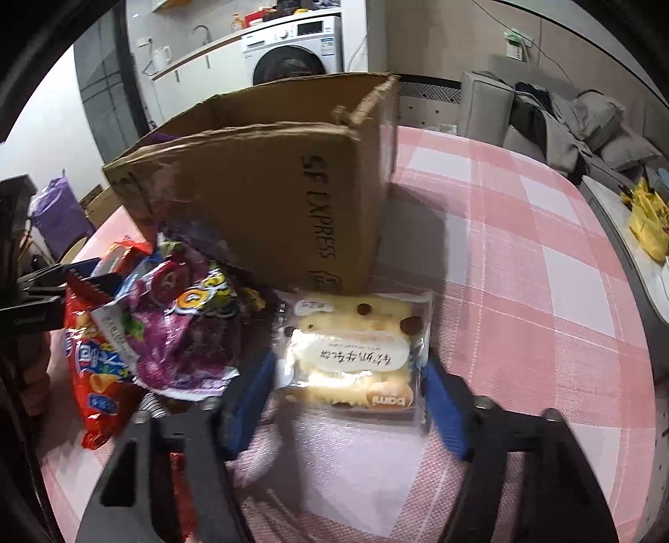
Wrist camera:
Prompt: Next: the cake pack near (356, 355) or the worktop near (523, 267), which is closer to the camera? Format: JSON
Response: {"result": "cake pack"}

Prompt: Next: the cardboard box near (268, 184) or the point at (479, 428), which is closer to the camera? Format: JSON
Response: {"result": "point at (479, 428)"}

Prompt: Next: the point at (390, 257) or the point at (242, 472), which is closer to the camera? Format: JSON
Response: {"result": "point at (242, 472)"}

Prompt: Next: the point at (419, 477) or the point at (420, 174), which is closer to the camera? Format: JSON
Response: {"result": "point at (419, 477)"}

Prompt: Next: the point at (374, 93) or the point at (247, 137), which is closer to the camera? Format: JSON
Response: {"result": "point at (247, 137)"}

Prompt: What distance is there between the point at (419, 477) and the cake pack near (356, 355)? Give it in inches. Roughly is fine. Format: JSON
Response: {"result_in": 3}

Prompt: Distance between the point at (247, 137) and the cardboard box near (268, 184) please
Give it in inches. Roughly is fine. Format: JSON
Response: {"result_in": 1}

